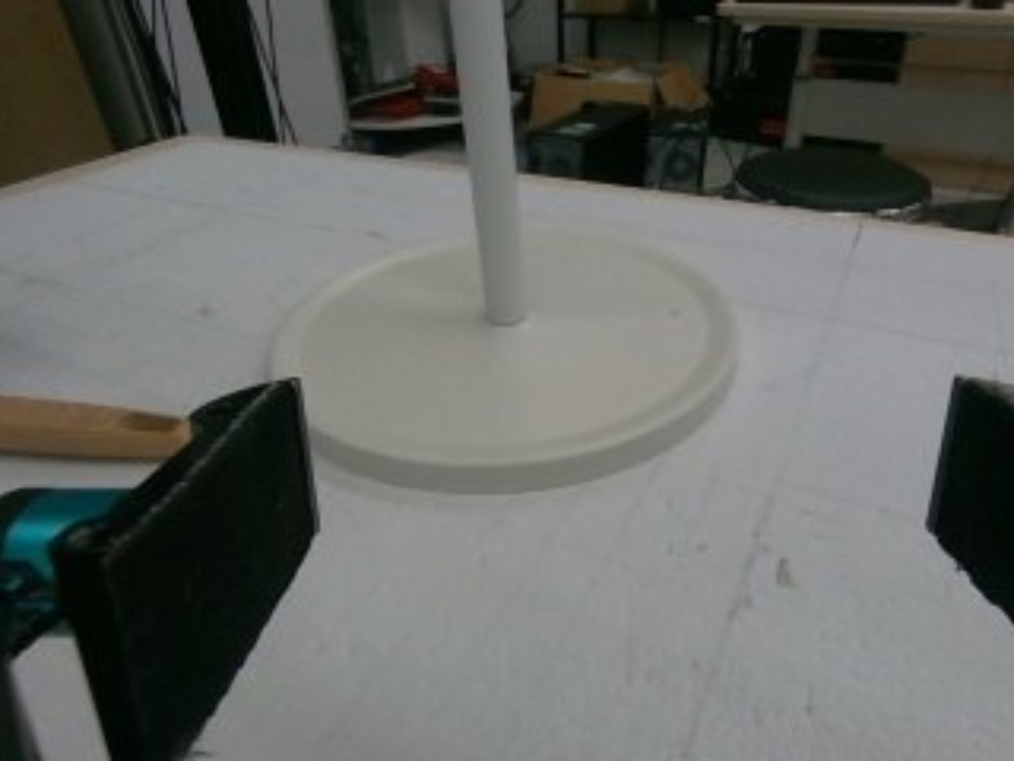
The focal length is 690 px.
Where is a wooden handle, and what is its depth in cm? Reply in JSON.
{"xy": [4, 423], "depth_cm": 25.3}
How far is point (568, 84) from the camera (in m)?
2.643
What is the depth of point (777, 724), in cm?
16.5
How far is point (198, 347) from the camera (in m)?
0.327
